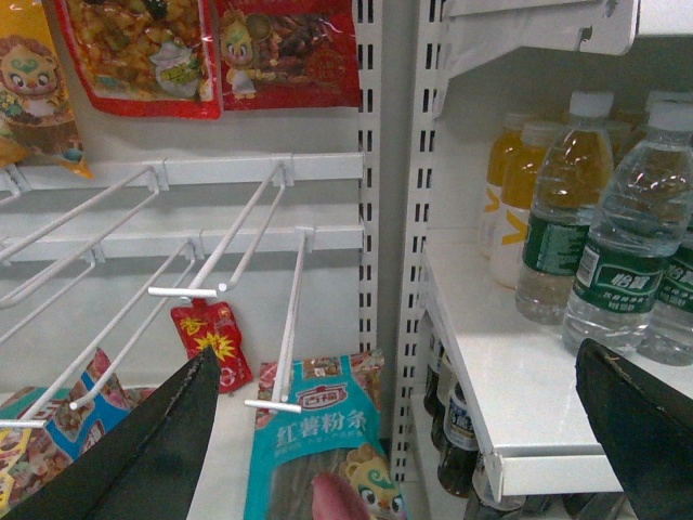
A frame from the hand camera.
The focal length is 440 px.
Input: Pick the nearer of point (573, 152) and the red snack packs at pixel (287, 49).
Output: Point (573, 152).
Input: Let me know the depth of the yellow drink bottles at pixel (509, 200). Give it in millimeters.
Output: 461 mm.
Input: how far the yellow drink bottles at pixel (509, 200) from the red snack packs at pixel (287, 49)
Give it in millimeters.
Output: 273 mm.
